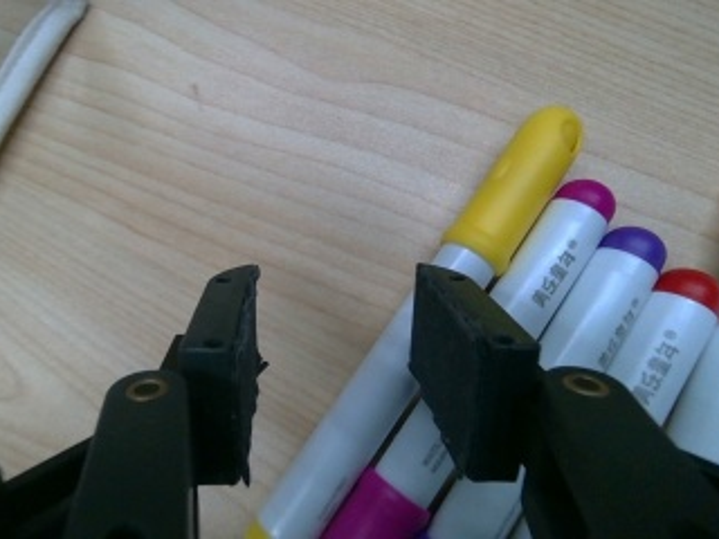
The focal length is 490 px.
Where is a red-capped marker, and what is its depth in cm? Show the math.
Position in the image: (672, 326)
Opposite edges: (634, 322), (697, 355)
Size in the image = sqrt((697 - 634)^2 + (355 - 322)^2) = 71 px
True size: about 1.6 cm
Distance from the camera = focal length * true size / size in the image = 490 * 1.6 / 71 = 11.0 cm
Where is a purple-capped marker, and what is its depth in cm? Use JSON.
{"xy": [610, 279], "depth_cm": 11.3}
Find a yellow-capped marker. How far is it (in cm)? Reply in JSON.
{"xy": [392, 346], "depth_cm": 11.8}
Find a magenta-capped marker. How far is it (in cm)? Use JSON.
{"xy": [556, 254], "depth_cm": 11.6}
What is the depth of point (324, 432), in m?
0.12
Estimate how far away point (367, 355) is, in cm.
12.2
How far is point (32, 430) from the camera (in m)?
0.14
